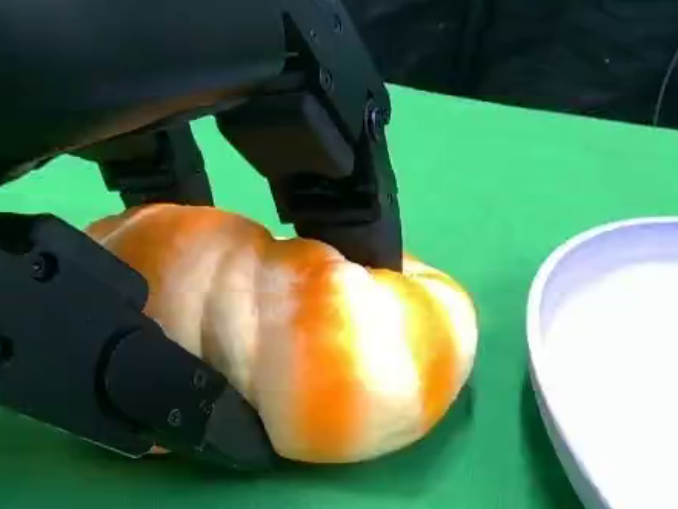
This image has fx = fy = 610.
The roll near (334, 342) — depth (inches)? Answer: That's 5 in.
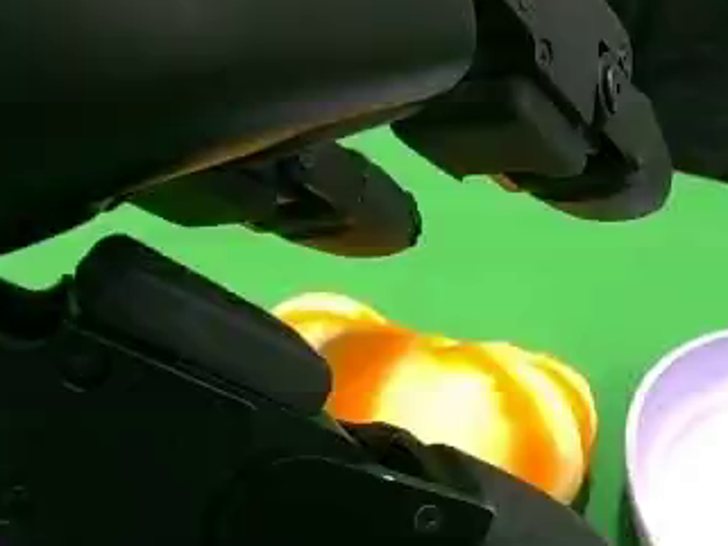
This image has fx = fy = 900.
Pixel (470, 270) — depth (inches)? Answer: That's 14 in.
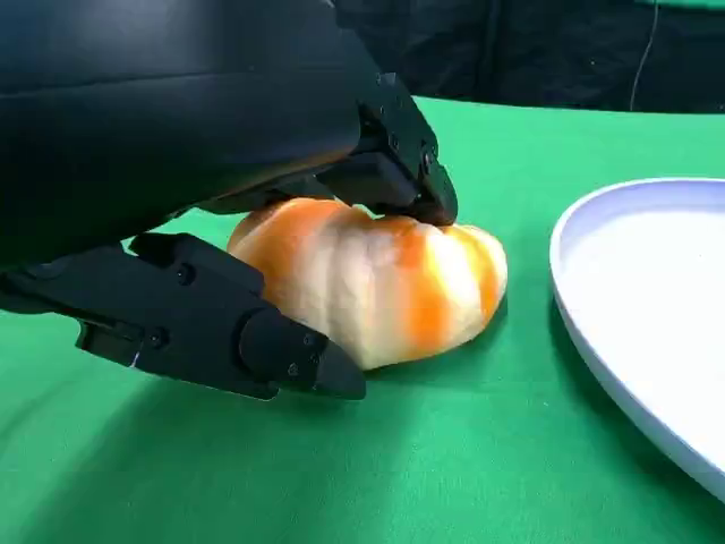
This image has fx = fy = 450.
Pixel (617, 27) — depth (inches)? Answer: That's 26 in.
